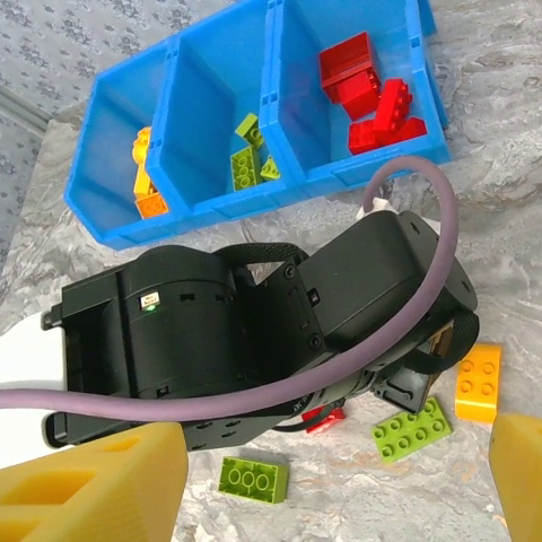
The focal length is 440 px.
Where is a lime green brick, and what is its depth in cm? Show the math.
Position in the image: (412, 430)
Edges: (378, 446), (444, 413)
Size in the image = sqrt((444 - 378)^2 + (446 - 413)^2) = 74 px
True size: about 6.4 cm
Depth = focal length * true size / size in the image = 440 * 6.4 / 74 = 38.1 cm
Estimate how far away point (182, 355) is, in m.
0.161
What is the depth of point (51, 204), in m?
0.772
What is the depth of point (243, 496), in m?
0.399
